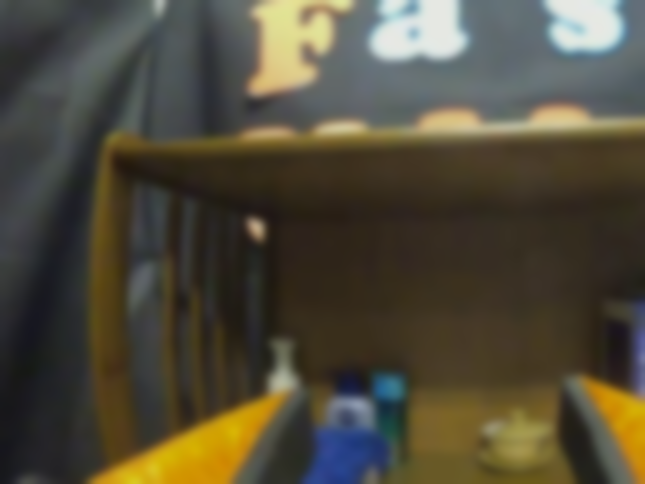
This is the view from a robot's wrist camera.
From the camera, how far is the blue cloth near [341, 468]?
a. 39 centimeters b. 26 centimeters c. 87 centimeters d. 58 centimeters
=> d. 58 centimeters
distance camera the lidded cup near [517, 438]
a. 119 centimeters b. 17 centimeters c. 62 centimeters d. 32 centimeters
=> c. 62 centimeters
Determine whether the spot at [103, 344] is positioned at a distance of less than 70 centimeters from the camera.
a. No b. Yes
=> b. Yes
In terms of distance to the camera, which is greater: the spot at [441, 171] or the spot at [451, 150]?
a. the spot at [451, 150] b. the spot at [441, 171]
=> b. the spot at [441, 171]
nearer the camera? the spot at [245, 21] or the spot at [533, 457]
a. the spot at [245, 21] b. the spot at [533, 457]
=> b. the spot at [533, 457]
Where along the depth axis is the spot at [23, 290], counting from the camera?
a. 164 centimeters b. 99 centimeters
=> b. 99 centimeters
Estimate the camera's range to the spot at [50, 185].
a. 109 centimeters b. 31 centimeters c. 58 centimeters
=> a. 109 centimeters
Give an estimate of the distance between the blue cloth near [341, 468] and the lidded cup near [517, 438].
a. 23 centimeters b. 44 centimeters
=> a. 23 centimeters
